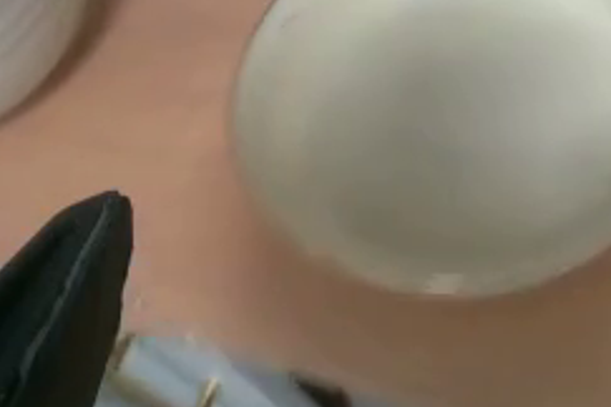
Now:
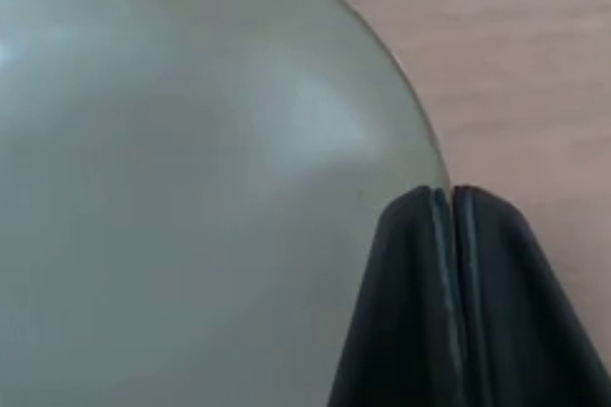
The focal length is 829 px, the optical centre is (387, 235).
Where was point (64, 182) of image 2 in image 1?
[458, 80]
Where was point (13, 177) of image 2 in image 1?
[430, 70]
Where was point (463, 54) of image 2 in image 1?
out of view
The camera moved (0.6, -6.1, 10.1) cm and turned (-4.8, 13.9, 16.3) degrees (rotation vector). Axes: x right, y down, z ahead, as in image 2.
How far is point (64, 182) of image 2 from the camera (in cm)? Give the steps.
In image 1: (458, 80)
Lens distortion: small
Corrected for the turn = (458, 80) rotated by (4.8, -13.9, -16.3) degrees = (199, 19)
Disparity in y = 19 - 182 = -163 px
Pixels from centre = 19 - 235 = -216 px
Depth = (focal length · move down - pixels from centre · move ahead) / disparity = (829 · (-6.1) - (-216) · 10.1) / (-163) = (-5056.9 - (-2181.6)) / (-163) = -2875.3 / (-163) = 17.6 cm
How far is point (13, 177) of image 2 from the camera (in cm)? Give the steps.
In image 1: (430, 70)
Lens distortion: small
Corrected for the turn = (430, 70) rotated by (4.8, -13.9, -16.3) degrees = (167, 16)
Disparity in y = 16 - 177 = -161 px
Pixels from centre = 16 - 235 = -219 px
Depth = (focal length · move down - pixels from centre · move ahead) / disparity = (829 · (-6.1) - (-219) · 10.1) / (-161) = (-5056.9 - (-2211.9)) / (-161) = -2845 / (-161) = 17.7 cm
